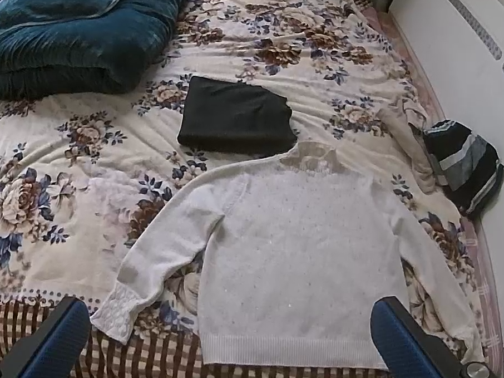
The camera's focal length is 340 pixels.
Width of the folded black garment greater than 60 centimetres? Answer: no
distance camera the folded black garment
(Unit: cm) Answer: 90.8
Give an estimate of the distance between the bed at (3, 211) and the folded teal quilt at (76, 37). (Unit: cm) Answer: 55.5
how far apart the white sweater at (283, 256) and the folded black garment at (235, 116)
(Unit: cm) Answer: 40.1
